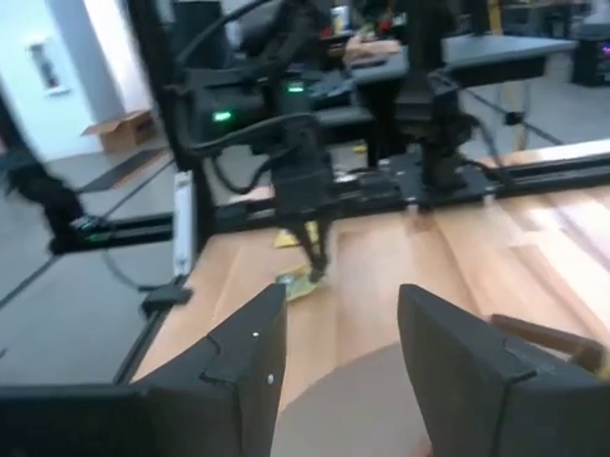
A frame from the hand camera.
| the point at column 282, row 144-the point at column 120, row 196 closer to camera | The point at column 282, row 144. |
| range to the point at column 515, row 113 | 1.2 meters. |
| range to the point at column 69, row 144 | 5.2 meters. |
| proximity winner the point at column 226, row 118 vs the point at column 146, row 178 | The point at column 226, row 118. |
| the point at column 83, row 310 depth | 2.1 meters. |
